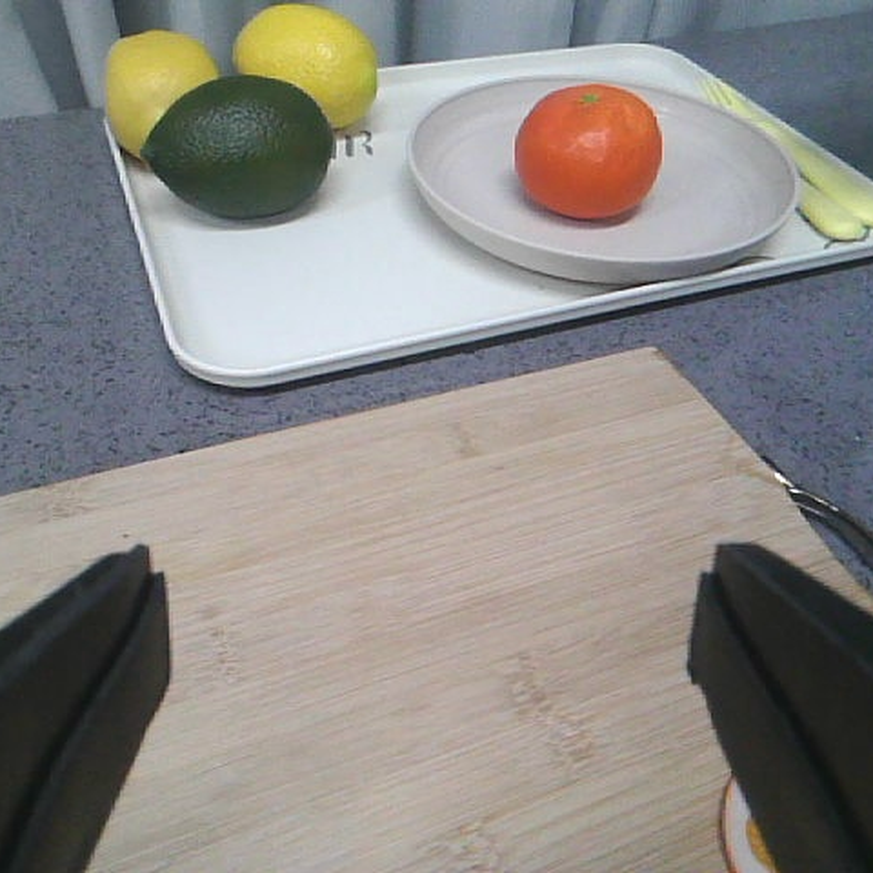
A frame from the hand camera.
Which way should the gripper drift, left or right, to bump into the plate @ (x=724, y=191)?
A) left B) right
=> B
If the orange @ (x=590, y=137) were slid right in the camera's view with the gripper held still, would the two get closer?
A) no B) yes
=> A
